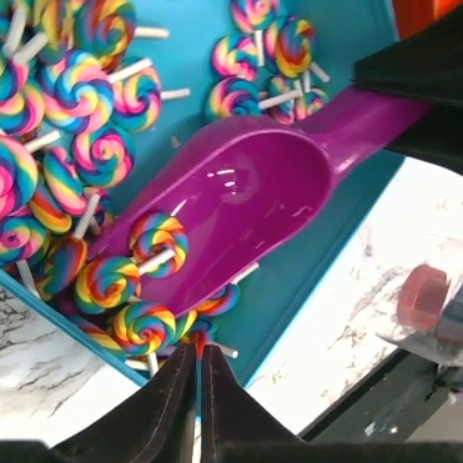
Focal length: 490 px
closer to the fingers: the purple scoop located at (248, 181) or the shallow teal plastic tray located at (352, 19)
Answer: the purple scoop
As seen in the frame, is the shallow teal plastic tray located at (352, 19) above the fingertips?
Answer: yes
